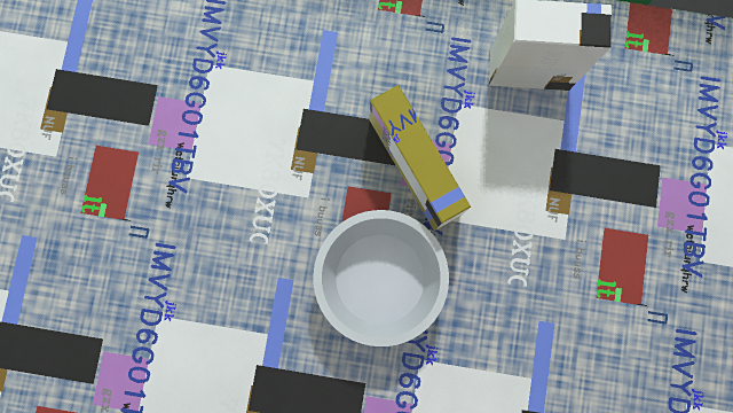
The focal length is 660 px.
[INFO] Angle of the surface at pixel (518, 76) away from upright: 0 deg
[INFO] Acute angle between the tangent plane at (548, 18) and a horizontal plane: 0 deg
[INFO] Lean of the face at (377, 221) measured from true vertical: 16 deg
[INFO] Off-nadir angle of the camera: 8 deg
